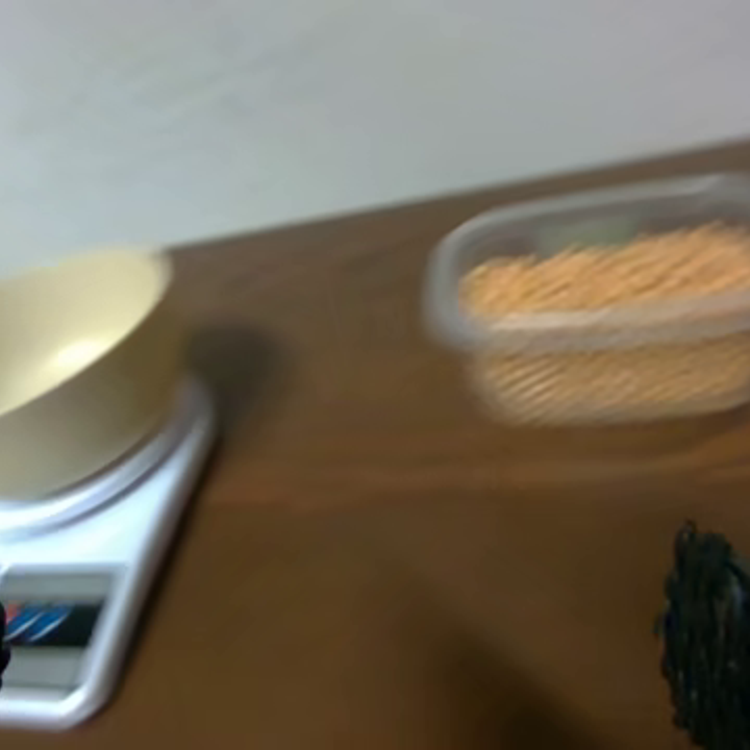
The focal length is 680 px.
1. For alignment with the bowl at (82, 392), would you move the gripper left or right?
left
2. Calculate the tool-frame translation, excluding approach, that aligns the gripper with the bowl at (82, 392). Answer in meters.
0.102 meters to the left / 0.056 meters down
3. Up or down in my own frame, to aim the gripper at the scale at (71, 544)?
down
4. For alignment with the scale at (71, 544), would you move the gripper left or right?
left
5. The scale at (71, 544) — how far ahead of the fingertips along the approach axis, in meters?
0.187 meters
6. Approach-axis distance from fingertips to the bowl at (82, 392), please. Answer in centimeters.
18.5 centimeters
